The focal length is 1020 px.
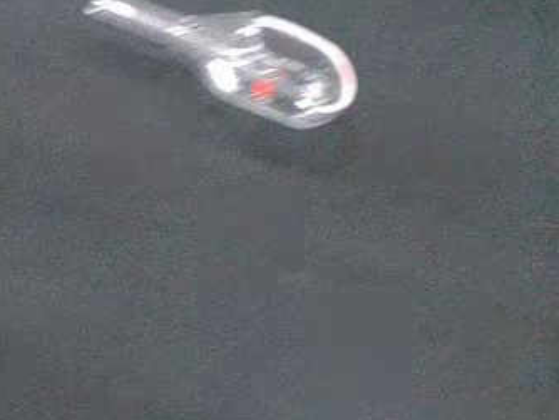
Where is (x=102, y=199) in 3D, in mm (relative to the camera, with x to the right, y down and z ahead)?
(-64, -4, 365)

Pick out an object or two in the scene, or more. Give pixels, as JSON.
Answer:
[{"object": "small clear glass stopper", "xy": [246, 69]}]

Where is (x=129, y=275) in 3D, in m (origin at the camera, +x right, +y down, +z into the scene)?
(-0.052, 0.023, 0.353)

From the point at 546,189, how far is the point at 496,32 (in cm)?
8.2

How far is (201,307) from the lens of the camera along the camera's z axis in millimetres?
355

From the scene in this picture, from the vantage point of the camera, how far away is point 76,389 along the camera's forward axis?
328 mm

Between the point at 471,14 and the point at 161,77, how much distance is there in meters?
0.152

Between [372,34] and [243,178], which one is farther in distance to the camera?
[372,34]

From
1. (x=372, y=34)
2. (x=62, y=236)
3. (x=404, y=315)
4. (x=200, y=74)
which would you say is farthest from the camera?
(x=372, y=34)

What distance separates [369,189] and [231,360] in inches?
3.68

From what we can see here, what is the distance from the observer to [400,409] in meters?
0.357

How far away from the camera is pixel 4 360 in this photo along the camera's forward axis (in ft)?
1.070

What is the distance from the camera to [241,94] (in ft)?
1.320

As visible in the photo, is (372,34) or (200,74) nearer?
(200,74)

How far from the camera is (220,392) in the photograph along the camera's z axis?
1.120ft

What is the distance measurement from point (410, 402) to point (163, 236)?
0.103 metres

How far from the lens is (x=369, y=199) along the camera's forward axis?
1.305 feet

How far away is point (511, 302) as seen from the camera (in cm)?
39.2
